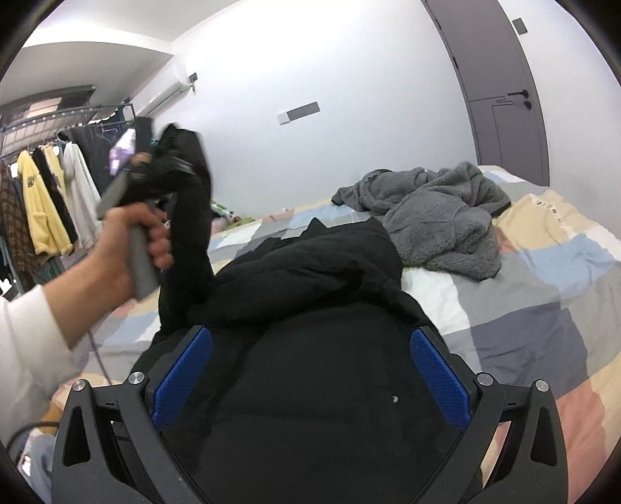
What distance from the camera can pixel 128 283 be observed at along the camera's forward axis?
0.623 ft

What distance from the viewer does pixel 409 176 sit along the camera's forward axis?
625 millimetres

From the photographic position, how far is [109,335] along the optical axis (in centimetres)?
60.8

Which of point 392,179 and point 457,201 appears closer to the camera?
point 457,201

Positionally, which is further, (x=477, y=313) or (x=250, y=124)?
(x=250, y=124)

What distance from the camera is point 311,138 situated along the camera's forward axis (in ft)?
5.587

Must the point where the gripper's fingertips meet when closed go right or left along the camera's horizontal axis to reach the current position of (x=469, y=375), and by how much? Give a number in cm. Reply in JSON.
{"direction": "right", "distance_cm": 6.0}

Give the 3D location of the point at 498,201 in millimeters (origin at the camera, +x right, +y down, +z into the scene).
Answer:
(505, -154, 472)

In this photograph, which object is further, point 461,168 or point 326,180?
point 326,180

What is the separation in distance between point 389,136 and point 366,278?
5.572ft

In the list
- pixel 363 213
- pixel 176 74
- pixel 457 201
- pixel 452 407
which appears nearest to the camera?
pixel 452 407

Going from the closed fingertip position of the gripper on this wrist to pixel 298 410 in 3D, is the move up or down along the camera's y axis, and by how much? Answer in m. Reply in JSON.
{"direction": "down", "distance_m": 0.120}

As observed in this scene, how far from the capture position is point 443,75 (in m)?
1.227

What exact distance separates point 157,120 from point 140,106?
0.851ft

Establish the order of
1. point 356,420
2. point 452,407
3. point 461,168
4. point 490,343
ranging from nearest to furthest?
point 452,407 < point 356,420 < point 490,343 < point 461,168

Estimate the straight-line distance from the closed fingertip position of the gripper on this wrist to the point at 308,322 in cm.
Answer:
22.7

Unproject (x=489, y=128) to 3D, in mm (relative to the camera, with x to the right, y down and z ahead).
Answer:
(1307, -943, 1154)

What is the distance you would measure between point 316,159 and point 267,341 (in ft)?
5.633

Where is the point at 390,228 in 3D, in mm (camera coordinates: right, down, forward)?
(181, -67, 503)

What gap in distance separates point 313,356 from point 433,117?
1.956 meters

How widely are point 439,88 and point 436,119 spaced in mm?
275

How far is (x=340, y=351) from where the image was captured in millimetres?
279

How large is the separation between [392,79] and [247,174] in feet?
4.752

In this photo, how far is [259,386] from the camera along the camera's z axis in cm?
25.5

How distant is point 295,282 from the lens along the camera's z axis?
0.363m

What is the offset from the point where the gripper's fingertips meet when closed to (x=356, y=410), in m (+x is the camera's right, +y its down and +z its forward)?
(0.046, 0.112, 0.067)

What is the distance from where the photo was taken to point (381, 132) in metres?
1.597
